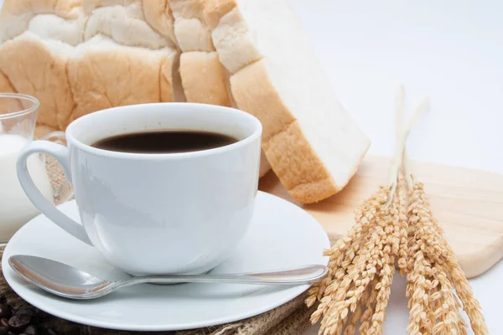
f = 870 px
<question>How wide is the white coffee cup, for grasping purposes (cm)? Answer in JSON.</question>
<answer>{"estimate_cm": 10.1}</answer>
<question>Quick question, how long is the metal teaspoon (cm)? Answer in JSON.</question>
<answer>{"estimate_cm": 13.8}</answer>
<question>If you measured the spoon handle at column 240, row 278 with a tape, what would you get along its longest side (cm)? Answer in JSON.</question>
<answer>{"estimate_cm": 9.1}</answer>
